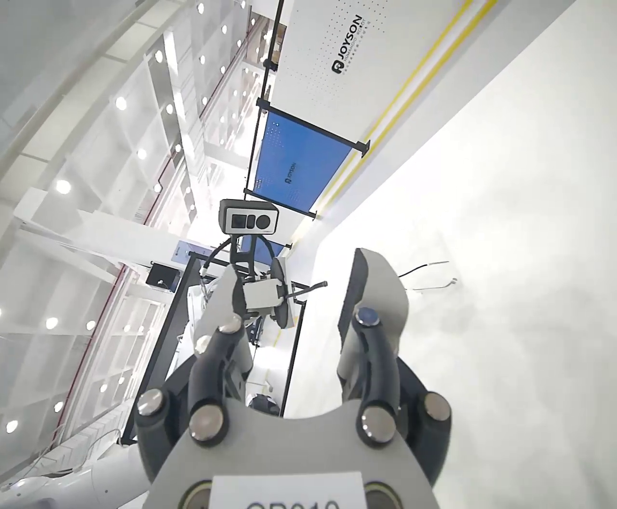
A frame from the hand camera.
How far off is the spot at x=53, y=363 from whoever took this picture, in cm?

297.0 cm

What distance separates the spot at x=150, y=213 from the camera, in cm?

363.3 cm

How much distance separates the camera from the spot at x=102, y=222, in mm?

2273 mm

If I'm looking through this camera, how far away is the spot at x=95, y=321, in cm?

353.1 cm

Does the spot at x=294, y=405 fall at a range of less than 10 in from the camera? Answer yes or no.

no

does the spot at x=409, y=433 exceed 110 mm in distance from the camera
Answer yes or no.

no

